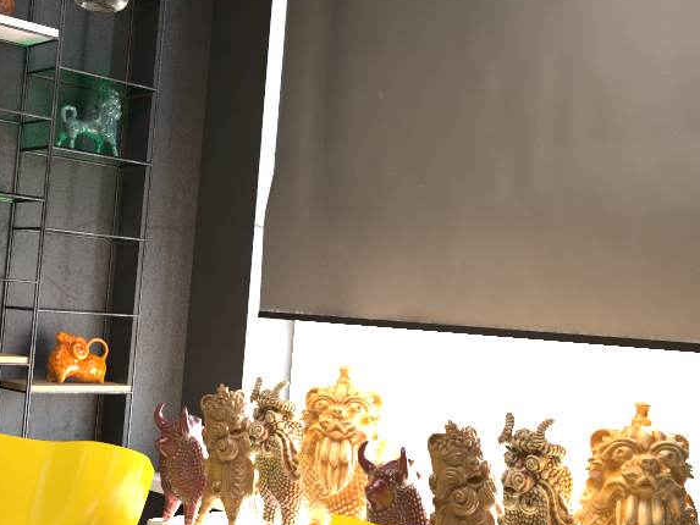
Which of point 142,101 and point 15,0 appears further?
point 142,101

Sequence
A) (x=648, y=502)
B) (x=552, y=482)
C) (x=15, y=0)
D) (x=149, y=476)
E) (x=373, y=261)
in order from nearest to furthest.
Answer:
1. (x=648, y=502)
2. (x=552, y=482)
3. (x=149, y=476)
4. (x=373, y=261)
5. (x=15, y=0)

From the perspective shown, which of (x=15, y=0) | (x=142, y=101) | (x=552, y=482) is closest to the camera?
(x=552, y=482)

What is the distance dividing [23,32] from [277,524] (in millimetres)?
2231

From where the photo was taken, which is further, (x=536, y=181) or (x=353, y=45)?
(x=353, y=45)

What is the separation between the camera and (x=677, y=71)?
337cm

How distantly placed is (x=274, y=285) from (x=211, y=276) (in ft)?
1.44

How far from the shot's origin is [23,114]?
14.4 feet

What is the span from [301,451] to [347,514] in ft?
0.81

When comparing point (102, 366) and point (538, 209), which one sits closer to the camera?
point (538, 209)

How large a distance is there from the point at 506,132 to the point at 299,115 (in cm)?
113

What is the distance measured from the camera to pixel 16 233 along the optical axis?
4677 mm

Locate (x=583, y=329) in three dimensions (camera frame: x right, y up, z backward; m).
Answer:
(0.77, -0.22, -3.54)

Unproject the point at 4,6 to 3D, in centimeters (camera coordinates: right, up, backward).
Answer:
(-140, 104, -441)

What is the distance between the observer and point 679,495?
2587mm

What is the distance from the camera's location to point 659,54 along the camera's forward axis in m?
3.42

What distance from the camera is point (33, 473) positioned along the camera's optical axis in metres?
3.48

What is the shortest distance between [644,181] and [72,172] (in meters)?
2.61

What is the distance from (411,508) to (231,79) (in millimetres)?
2509

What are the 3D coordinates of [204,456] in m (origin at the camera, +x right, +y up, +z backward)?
(-0.53, -0.71, -3.97)

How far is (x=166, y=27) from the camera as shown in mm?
4971

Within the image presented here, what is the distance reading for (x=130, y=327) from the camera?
489cm

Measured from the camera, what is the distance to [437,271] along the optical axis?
158 inches
